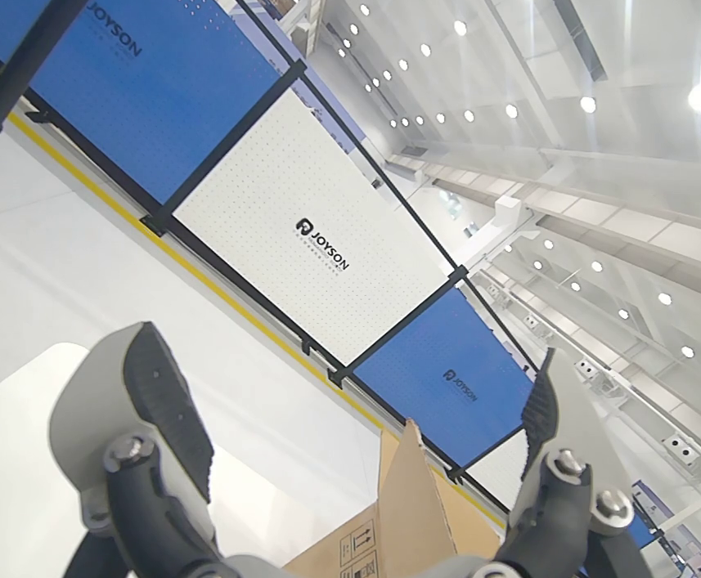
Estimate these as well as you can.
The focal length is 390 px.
**What's the extra depth of the spot at pixel <456, 141> beyond the spot at pixel <589, 208>?
[A] 1.15 m
[B] 1.67 m**
[B]

**What's the z-distance of the spot at pixel <123, 72> from the camera?
[A] 3.62 m
[B] 1.03 m
[C] 6.79 m
[D] 1.93 m**
[D]

**Range to the spot at pixel <210, 367>?
[A] 0.96 m
[B] 3.01 m
[C] 5.34 m
[D] 1.70 m**
[D]

**Verify: the spot at pixel <409, 38> has smaller depth from the camera than the spot at pixel <286, 440>.
[A] No
[B] Yes**
[A]

**The spot at pixel <287, 228> and the spot at pixel <286, 440>: distance?
[A] 0.59 m
[B] 1.19 m**
[B]

